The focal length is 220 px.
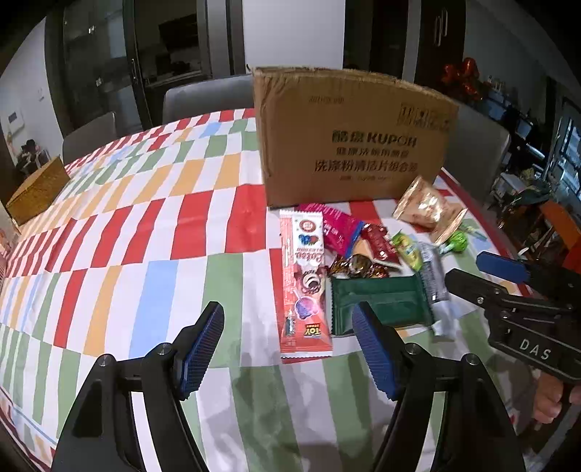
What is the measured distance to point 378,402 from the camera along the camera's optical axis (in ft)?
0.409

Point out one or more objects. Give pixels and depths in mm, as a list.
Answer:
- bench (153, 283): 193 mm
- cardboard box (349, 134): 192 mm
- snacks (378, 258): 193 mm
- cloth (145, 225): 247 mm
- long red packet (305, 287): 170 mm

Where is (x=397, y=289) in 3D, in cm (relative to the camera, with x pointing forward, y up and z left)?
(17.7, -3.8, -9.6)

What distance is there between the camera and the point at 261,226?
241 millimetres

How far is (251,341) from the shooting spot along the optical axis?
160mm

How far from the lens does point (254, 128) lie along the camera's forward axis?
1.464 ft

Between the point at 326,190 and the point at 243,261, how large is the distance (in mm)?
122

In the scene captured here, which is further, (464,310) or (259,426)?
(464,310)

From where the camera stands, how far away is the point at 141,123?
1183mm

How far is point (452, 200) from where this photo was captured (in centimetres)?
28.0

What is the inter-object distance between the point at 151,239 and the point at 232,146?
0.247 m

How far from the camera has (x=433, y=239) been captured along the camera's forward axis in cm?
22.0

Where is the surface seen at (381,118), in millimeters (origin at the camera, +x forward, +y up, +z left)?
(179, 126, -92)

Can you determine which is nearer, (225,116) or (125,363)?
(125,363)

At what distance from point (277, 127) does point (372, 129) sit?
0.095 m

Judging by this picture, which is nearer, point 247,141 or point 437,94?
point 437,94

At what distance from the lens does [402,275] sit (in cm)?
19.7

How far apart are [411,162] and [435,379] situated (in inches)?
9.66
